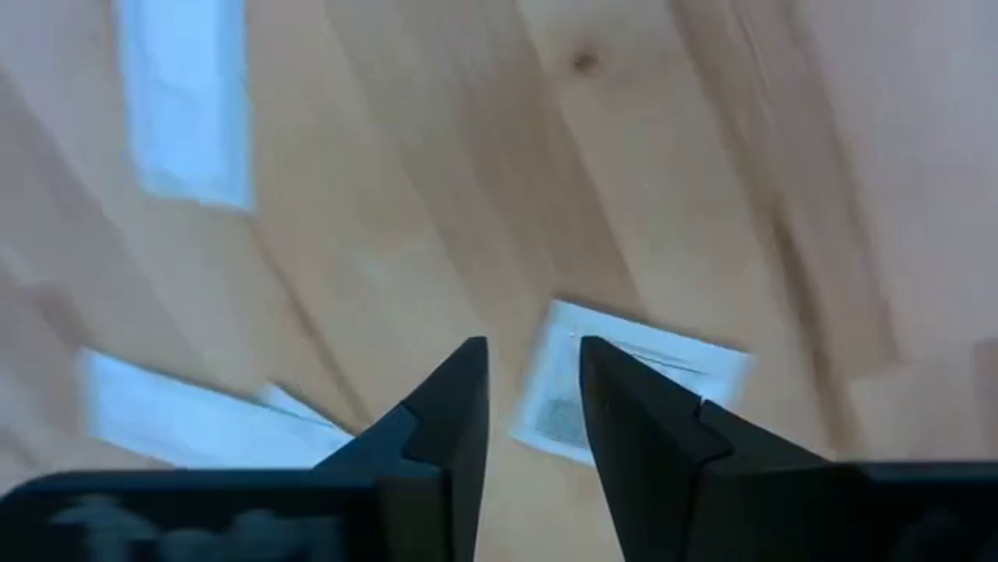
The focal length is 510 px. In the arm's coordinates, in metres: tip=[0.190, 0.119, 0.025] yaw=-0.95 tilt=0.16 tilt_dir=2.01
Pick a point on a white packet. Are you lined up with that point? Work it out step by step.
White packet: pixel (559, 383)
Going straight down, the gripper lands at: (554, 303)
Offset right in the image ≈ 0.003 m
Offset up in the image ≈ -0.025 m
Image right, in the arm's axes = (cos(yaw), sin(yaw)) = (cos(-0.95), sin(-0.95)) = (0.582, -0.813)
Image up, in the arm's axes = (-sin(yaw), cos(yaw)) = (0.813, 0.582)
Move = offset right × image right + offset up × image up = 0.003 × (0.582, -0.813) + (-0.025) × (0.813, 0.582) = (-0.019, -0.017) m
Target = tip + move = (0.190, 0.119) + (-0.019, -0.017) = (0.171, 0.102) m
Length of the move = √((-0.019)² + (-0.017)²) = 0.025 m
Lined up (within 0.02 m)? 0.025 ≥ 0.02, so no
